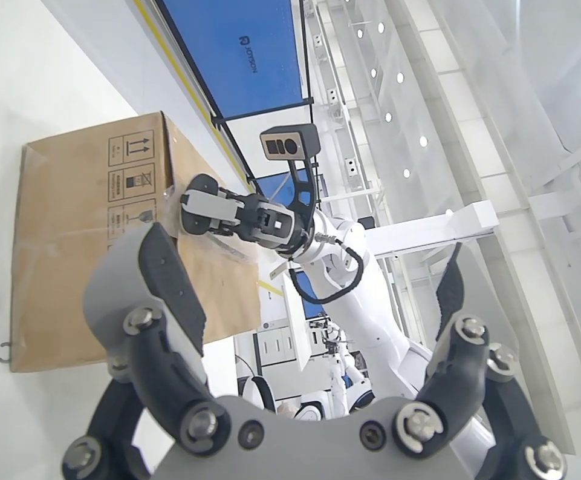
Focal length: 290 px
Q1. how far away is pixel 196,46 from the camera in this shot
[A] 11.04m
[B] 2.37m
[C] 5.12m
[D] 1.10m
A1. [B] 2.37m

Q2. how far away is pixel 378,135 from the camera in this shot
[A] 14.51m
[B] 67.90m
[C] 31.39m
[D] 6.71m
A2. [D] 6.71m

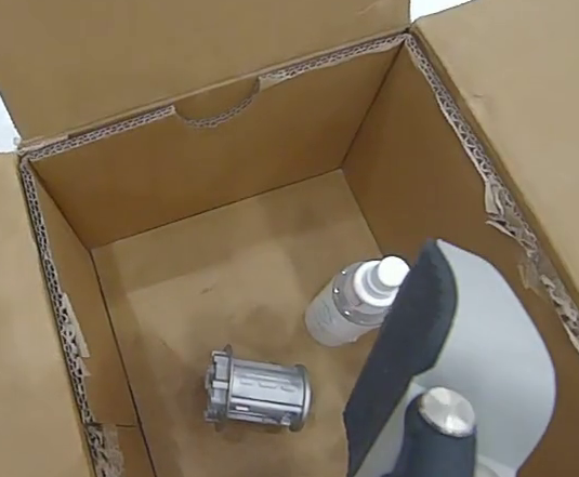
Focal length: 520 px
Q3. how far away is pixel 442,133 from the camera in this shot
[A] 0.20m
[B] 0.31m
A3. [B] 0.31m

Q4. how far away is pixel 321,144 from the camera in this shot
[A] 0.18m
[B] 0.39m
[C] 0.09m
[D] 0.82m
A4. [B] 0.39m

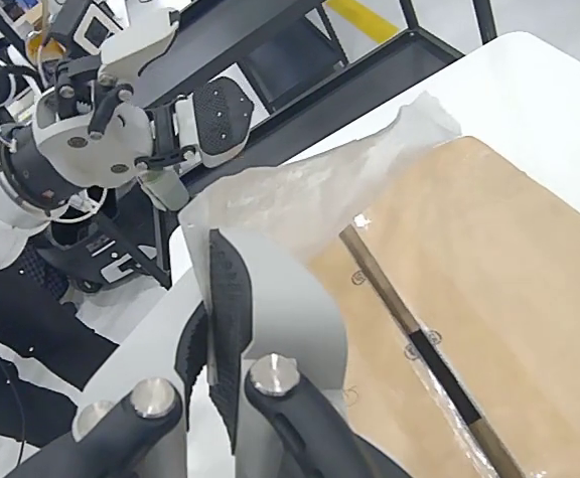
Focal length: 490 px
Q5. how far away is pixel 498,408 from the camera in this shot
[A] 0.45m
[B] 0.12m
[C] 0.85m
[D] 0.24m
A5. [D] 0.24m

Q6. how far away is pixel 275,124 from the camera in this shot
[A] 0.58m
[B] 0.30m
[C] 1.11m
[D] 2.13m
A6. [C] 1.11m

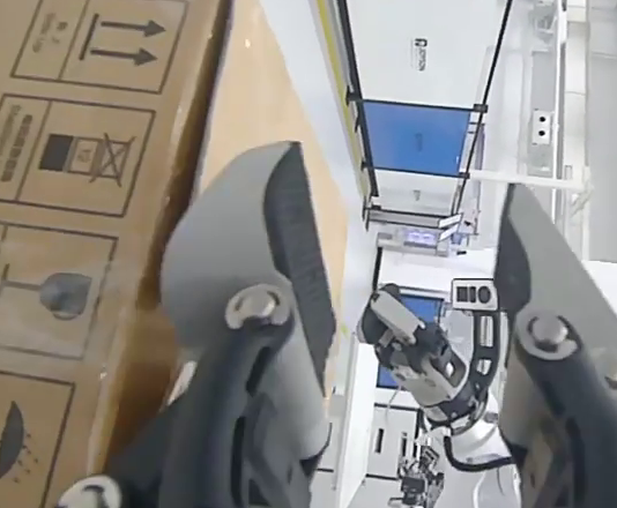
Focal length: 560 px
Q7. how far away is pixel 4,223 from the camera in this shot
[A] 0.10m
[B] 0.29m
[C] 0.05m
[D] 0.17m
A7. [D] 0.17m

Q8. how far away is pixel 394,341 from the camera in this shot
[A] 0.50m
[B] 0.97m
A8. [A] 0.50m

